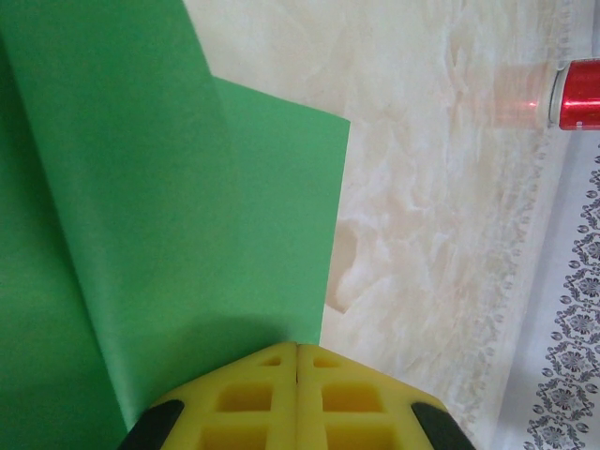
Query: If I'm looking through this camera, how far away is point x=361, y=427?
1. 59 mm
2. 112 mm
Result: 1
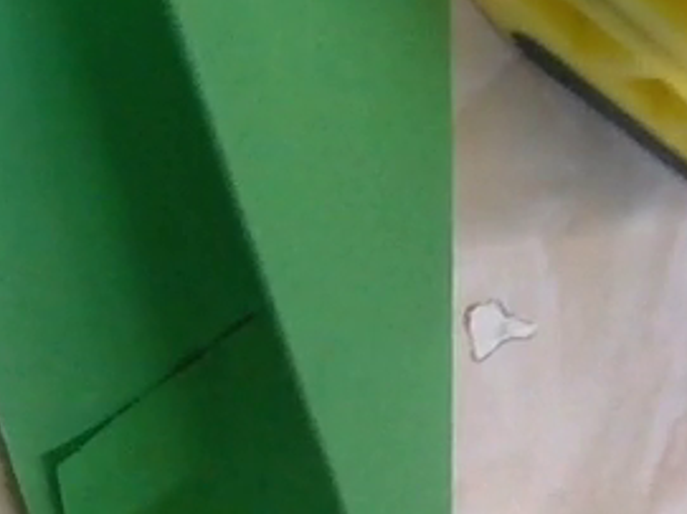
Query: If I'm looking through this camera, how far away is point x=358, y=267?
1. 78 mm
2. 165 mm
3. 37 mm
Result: 1
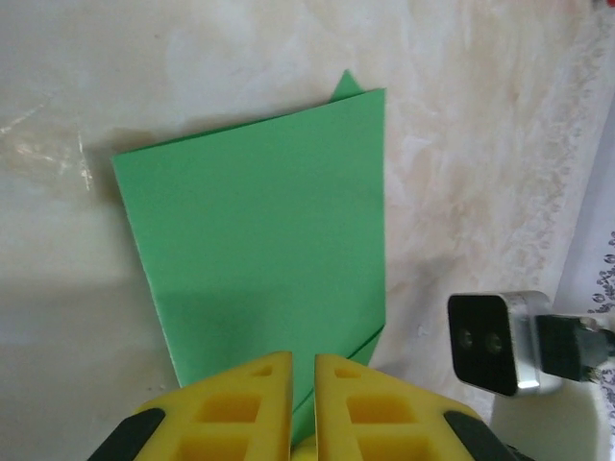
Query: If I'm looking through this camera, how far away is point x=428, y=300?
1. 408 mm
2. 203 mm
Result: 2
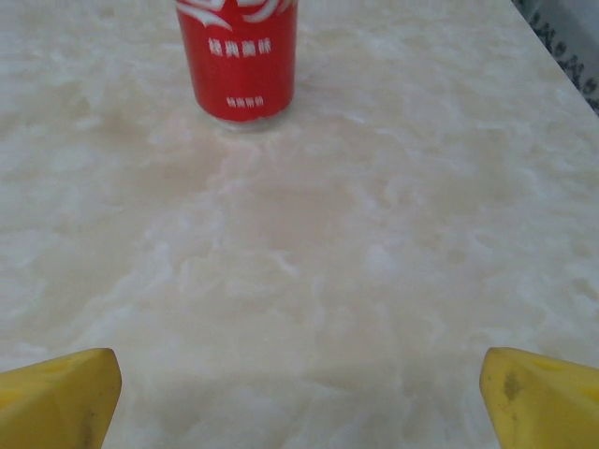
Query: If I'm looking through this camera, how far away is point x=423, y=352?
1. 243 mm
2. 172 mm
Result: 2
